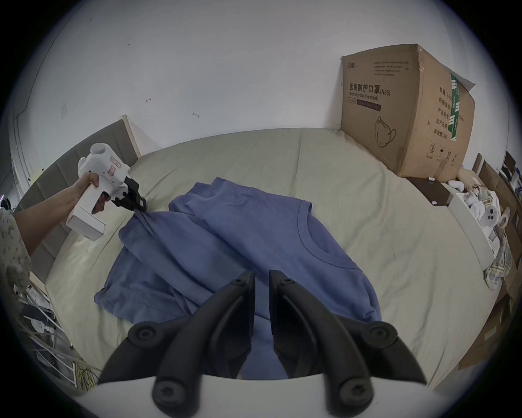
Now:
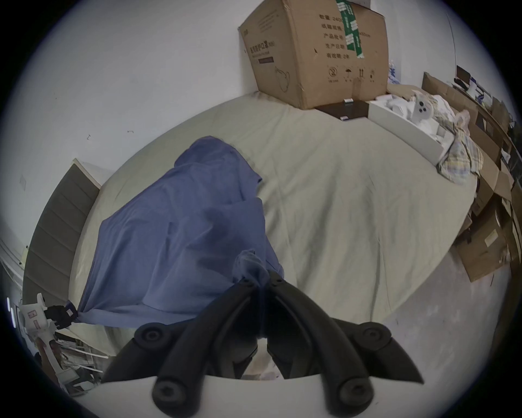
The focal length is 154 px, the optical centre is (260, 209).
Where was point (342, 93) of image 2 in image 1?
[430, 170]
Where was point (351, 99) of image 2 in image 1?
[433, 178]
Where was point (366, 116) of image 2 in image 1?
[447, 205]
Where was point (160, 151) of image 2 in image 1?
[228, 153]
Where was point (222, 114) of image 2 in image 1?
[308, 142]
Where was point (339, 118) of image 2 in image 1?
[431, 202]
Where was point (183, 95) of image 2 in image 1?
[267, 102]
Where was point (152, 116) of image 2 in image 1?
[225, 109]
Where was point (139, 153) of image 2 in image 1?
[197, 143]
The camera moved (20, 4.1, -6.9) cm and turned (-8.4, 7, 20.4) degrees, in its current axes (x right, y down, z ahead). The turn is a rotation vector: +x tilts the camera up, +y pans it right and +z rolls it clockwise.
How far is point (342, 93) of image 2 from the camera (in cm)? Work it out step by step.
In image 1: (430, 170)
Lens distortion: too large to triangulate
Depth ≈ 45.4 cm
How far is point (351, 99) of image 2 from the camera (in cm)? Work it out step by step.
In image 1: (433, 178)
Lens distortion: too large to triangulate
Depth ≈ 47.6 cm
